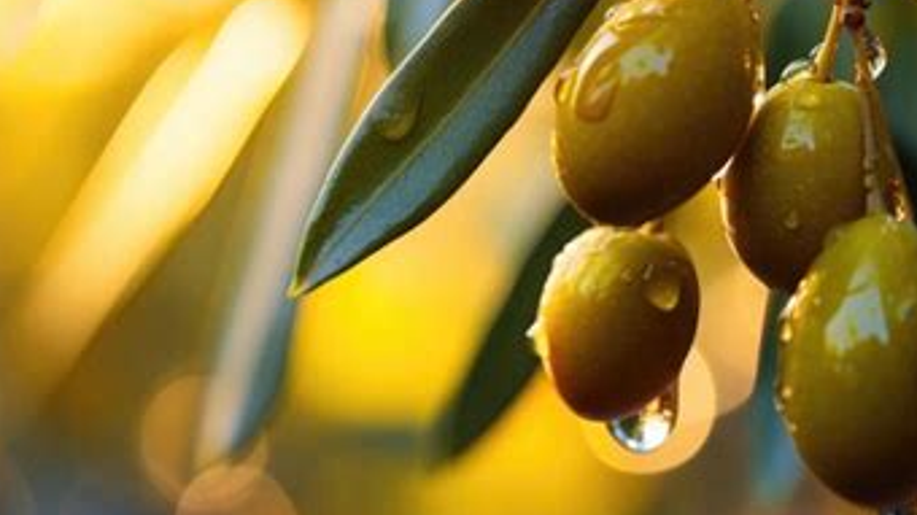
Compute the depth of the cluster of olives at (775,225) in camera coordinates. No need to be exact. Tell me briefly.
27 cm.
